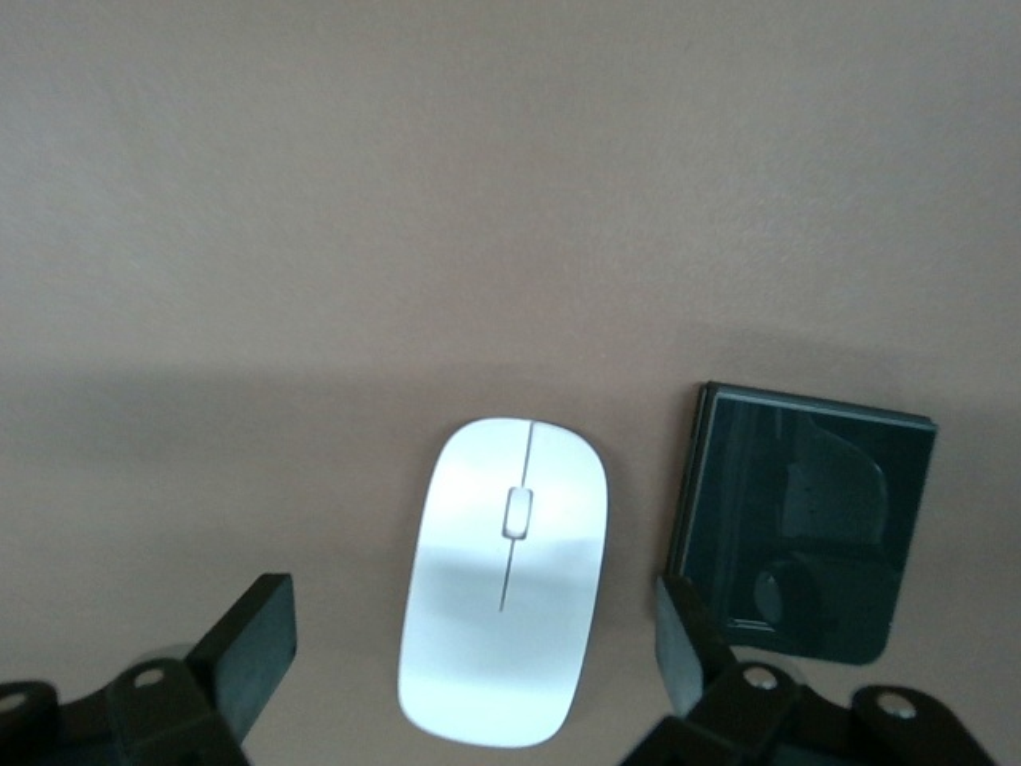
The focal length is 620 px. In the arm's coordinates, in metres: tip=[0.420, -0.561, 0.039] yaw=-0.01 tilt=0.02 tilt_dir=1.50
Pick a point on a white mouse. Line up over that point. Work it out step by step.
White mouse: pixel (512, 535)
Going straight down, the gripper lands at: (480, 596)
Error right in the picture ~ 0.010 m
Error up in the picture ~ 0.018 m
Picture right, in the arm's axes = (cos(yaw), sin(yaw)) = (cos(-0.01), sin(-0.01)) = (1.000, -0.010)
Picture up, in the arm's axes = (-sin(yaw), cos(yaw)) = (0.010, 1.000)
Move = error right * picture right + error up * picture up = 0.010 * (1.000, -0.010) + 0.018 * (0.010, 1.000) = (0.010, 0.018) m
New position = tip + move = (0.420, -0.561) + (0.010, 0.018) = (0.430, -0.543) m
Length of the move = sqrt(0.010**2 + 0.018**2) = 0.021 m
Lined up before moving (within 0.02 m)? 0.021 >= 0.02, so no
